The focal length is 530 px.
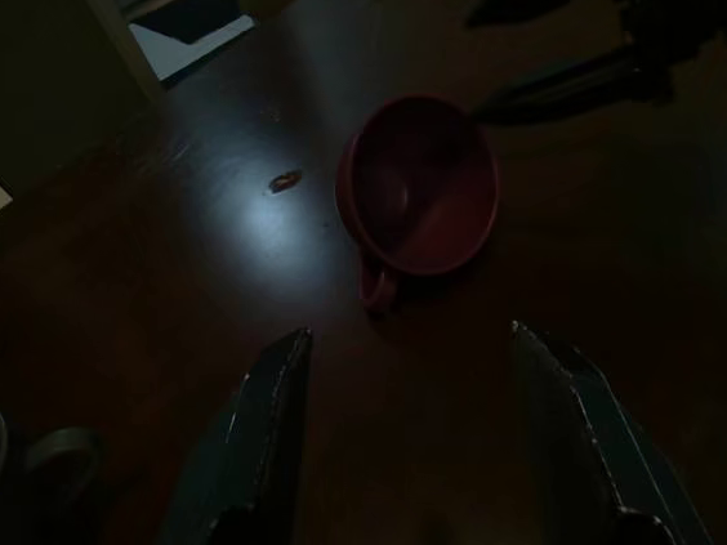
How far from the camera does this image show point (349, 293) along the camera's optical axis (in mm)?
275

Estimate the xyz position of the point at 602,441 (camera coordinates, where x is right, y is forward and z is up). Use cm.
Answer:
(3.3, 7.3, -2.4)

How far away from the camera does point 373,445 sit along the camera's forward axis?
21.5cm

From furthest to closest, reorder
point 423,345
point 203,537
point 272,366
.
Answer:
point 423,345, point 272,366, point 203,537

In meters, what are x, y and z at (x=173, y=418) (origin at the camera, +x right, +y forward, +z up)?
(-0.091, 0.251, -0.070)

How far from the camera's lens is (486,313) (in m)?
0.245

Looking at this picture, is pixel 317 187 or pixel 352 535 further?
pixel 317 187

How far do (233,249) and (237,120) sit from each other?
166 millimetres

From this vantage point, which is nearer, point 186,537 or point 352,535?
point 186,537

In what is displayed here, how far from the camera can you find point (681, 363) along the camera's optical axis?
0.204 meters

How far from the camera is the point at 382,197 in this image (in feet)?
0.924

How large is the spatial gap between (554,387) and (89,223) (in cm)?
39.8

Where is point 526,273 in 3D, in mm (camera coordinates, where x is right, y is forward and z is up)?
(79, 254, -1)

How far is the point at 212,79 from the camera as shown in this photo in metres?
0.517

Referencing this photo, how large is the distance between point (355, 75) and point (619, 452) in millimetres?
428

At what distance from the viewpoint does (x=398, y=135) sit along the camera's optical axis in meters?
0.278

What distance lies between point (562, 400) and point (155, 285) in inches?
11.52

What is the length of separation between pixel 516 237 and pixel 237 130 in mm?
267

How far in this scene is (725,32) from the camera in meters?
0.211

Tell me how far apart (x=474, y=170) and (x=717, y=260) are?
4.74 inches

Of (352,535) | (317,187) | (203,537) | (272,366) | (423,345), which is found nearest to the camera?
(203,537)

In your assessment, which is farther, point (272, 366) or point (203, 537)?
point (272, 366)

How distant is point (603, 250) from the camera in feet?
0.830
